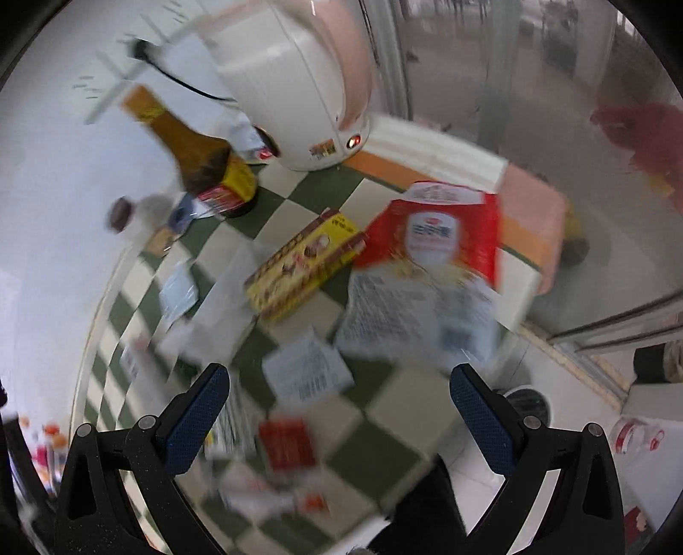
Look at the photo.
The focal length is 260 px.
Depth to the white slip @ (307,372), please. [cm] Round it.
26 centimeters

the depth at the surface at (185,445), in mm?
67 millimeters

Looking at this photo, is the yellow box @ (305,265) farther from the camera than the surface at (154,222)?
No

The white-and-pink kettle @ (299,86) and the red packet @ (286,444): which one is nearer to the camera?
The white-and-pink kettle

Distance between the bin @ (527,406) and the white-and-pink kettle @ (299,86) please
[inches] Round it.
40 inches

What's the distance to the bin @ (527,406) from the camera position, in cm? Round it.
66 centimeters

